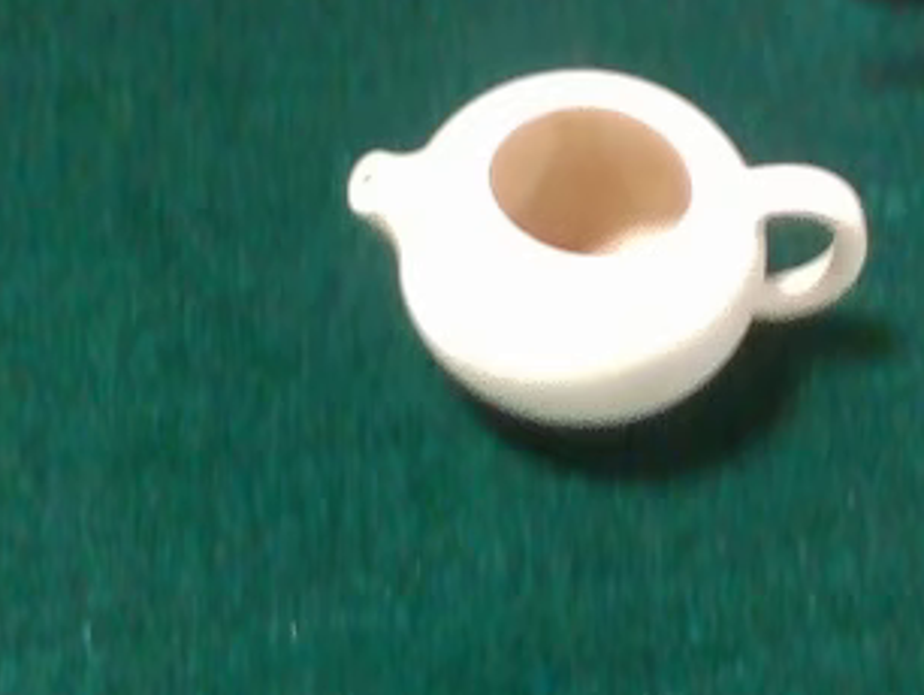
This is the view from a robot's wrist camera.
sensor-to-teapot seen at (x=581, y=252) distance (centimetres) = 44.2
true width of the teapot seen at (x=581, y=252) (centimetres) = 8.3
